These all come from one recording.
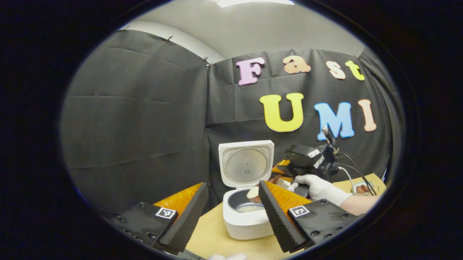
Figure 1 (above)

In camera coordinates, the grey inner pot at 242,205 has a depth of 49.4 cm.
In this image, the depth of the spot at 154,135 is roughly 62.0 cm.
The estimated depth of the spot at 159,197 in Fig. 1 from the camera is 54.9 cm.
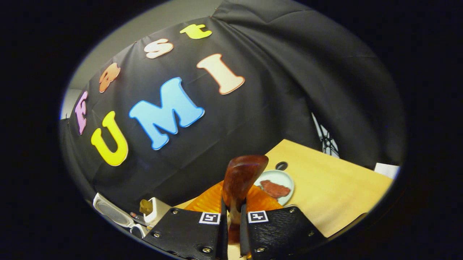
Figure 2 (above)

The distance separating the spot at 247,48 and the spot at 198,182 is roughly 98.6 cm.
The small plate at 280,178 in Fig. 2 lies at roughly 35.4 cm from the camera.
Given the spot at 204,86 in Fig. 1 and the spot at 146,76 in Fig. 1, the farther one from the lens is the spot at 204,86 in Fig. 1.
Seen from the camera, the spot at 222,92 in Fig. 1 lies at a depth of 105.5 cm.
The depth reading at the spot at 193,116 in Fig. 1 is 94.2 cm.
